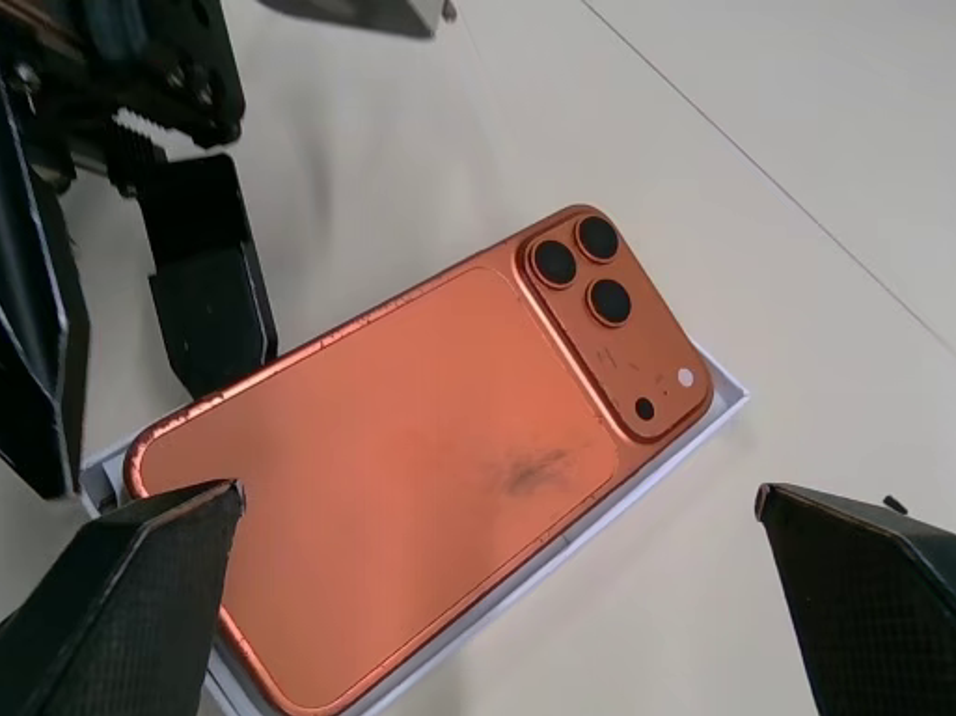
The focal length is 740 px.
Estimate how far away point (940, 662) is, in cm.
6.5
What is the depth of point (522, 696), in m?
0.195
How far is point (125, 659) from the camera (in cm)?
6.6
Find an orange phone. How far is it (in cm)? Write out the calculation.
Position in the image: (429, 442)
Edge pixels: (348, 322), (512, 572)
Size in pixels = sqrt((512 - 348)^2 + (572 - 322)^2) = 299 px
True size: about 7.6 cm
Depth = focal length * true size / size in pixels = 740 * 7.6 / 299 = 18.8 cm
